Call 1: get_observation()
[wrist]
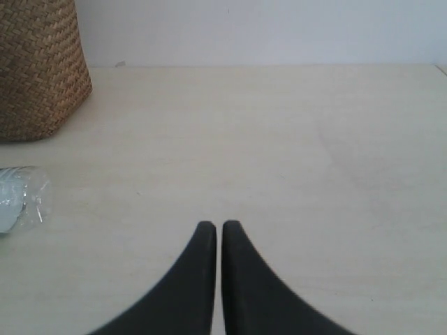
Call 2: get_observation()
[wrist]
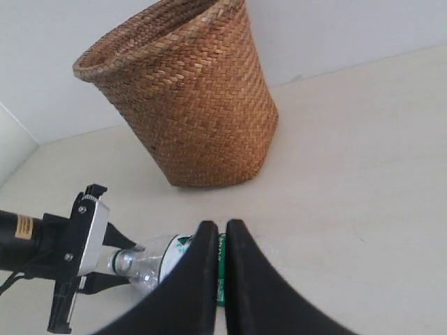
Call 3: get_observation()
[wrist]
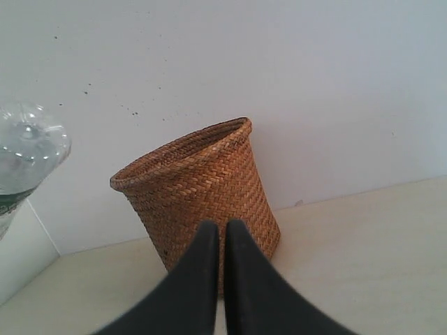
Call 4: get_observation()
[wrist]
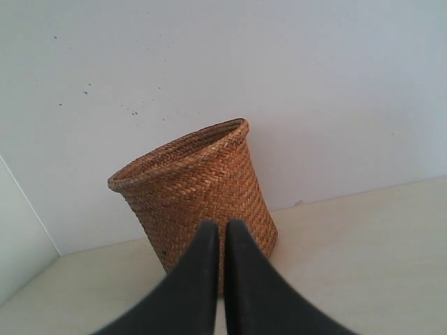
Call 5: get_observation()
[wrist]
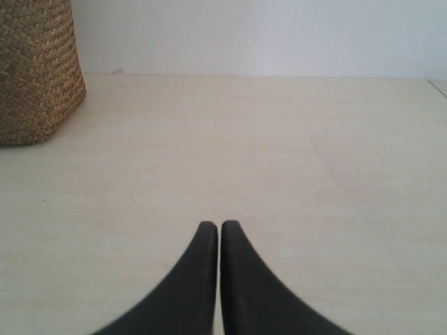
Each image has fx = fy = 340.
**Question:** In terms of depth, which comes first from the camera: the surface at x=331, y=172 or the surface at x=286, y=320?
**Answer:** The surface at x=286, y=320.

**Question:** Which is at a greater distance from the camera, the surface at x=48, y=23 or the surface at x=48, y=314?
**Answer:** The surface at x=48, y=23.

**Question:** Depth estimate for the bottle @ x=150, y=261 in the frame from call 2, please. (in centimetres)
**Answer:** ~43.5cm.

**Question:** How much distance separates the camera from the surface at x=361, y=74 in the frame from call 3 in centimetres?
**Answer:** ~61.5cm.

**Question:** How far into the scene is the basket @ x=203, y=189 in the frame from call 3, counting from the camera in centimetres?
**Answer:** ~50.5cm.

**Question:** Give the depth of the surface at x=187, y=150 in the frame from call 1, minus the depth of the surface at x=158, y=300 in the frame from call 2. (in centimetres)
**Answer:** 39.0cm.

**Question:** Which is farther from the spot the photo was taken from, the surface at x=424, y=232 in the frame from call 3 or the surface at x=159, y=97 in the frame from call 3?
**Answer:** The surface at x=159, y=97 in the frame from call 3.

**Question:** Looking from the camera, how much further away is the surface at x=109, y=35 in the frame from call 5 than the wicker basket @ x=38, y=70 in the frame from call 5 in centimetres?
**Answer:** ~21.2cm.

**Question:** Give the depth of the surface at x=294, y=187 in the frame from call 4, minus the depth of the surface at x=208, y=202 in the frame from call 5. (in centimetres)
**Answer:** 35.5cm.

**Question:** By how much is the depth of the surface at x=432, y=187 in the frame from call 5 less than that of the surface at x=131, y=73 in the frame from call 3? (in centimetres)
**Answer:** 33.8cm.

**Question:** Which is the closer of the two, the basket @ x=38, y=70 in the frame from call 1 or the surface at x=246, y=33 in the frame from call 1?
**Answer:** The basket @ x=38, y=70 in the frame from call 1.

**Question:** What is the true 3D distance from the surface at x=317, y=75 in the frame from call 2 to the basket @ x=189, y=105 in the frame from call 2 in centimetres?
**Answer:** ~32.9cm.

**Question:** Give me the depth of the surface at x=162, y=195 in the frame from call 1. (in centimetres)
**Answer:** ~39.0cm.

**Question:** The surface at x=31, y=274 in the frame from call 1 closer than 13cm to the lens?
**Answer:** No.

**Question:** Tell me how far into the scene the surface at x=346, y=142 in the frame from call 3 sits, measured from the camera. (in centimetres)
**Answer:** ~67.2cm.

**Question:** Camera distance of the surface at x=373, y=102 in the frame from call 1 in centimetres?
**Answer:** ~56.2cm.

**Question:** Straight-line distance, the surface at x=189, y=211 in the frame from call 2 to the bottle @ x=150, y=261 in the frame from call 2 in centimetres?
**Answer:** ~10.9cm.

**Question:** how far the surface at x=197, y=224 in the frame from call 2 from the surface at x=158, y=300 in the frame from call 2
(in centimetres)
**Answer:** ~43.1cm.

